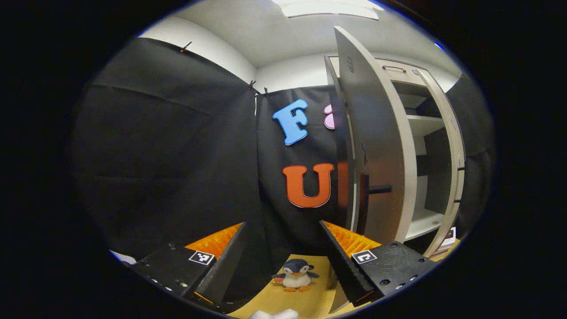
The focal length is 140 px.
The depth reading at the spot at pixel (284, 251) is 905mm.
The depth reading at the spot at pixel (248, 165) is 911mm.
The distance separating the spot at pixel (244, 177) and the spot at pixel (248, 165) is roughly 106mm.
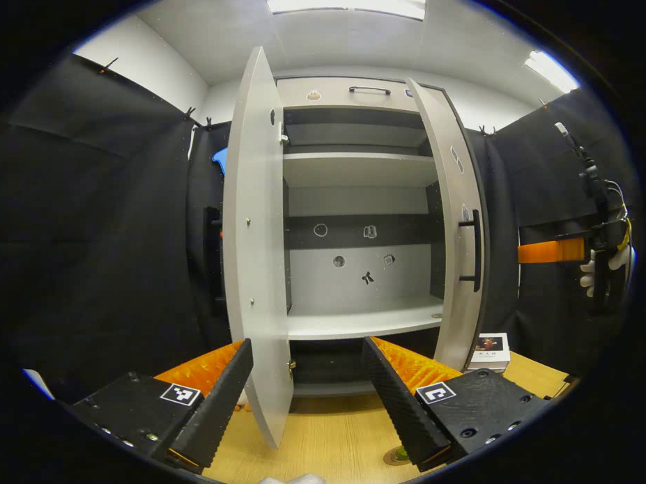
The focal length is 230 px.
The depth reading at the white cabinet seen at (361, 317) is 546mm.
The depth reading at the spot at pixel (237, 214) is 197mm.
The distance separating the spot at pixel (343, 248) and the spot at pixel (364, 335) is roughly 338mm.
